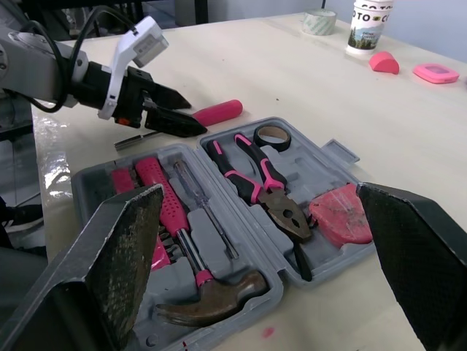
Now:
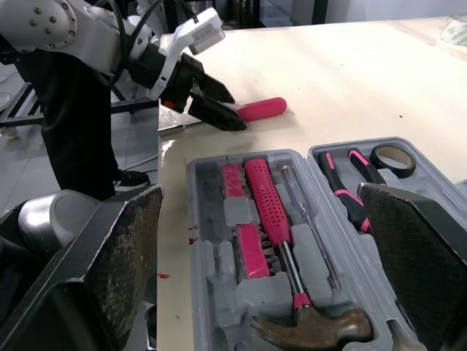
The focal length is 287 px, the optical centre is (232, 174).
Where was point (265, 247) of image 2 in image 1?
[163, 239]
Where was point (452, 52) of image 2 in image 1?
[314, 41]
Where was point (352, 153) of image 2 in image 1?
[236, 137]
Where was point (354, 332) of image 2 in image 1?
[252, 290]
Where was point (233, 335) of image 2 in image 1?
[143, 330]
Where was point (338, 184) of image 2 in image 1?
[227, 167]
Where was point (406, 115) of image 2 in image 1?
[282, 98]
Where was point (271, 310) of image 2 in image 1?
[177, 294]
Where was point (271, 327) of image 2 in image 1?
[176, 308]
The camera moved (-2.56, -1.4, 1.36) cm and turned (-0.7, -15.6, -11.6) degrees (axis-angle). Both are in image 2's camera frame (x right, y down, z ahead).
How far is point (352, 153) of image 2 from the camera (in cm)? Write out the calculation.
Same point in image 1: (236, 137)
Lens distortion: small
Without the rotation = (236, 137) rotated by (0.7, 15.6, 11.6) degrees = (324, 141)
Shift in x = 324 - 352 = -28 px
Pixels from centre = 324 - 232 = 92 px
Depth = (focal length × move right - pixels from centre × move ahead) / shift = (287 × (-2.56) - 92 × 1.36) / (-28) = (-734.72 - 125.12) / (-28) = -859.84 / (-28) = 30.7 cm
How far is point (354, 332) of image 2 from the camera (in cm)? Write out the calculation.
Same point in image 1: (252, 290)
Lens distortion: small
Without the rotation = (252, 290) rotated by (0.7, 15.6, 11.6) degrees = (308, 301)
Shift in x = 308 - 354 = -46 px
Pixels from centre = 308 - 232 = 76 px
Depth = (focal length × move right - pixels from centre × move ahead) / shift = (287 × (-2.56) - 76 × 1.36) / (-46) = (-734.72 - 103.36) / (-46) = -838.08 / (-46) = 18.2 cm
